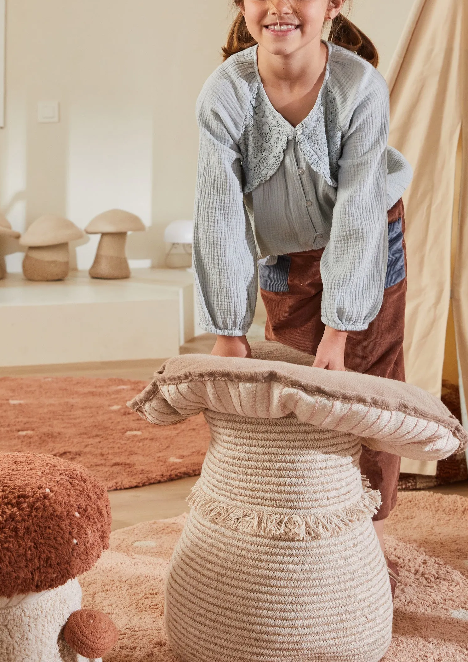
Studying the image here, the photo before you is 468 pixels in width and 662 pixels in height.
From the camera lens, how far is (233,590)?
3.57 feet

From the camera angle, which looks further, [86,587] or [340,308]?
[86,587]

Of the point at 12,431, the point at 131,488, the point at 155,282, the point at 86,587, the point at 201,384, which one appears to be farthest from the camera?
the point at 155,282

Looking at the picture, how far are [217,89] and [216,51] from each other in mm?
3251

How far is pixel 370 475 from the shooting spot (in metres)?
1.40

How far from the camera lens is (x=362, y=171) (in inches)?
47.8

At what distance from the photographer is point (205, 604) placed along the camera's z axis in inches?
43.7

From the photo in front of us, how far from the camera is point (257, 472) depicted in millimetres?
1099

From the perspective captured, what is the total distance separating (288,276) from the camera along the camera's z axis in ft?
4.68

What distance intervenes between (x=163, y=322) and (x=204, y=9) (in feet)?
5.66

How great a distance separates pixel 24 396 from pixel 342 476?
1.77m

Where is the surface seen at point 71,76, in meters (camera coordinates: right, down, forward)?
(-0.78, -1.22, 4.12)

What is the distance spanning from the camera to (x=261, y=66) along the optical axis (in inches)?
48.5

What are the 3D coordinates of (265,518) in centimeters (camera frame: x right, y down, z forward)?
(4, 24, 109)

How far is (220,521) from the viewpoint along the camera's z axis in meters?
1.11

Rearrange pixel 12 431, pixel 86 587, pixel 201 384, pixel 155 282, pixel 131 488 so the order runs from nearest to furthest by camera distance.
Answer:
pixel 201 384 < pixel 86 587 < pixel 131 488 < pixel 12 431 < pixel 155 282

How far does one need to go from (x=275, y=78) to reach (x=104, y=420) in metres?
1.44

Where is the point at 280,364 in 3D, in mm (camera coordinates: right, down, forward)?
(57, 41, 1066)

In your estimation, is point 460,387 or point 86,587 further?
point 460,387

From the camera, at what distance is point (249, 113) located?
1.23 metres

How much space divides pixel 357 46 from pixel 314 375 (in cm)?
64

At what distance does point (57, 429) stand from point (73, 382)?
0.60m

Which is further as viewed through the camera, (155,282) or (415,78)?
(155,282)
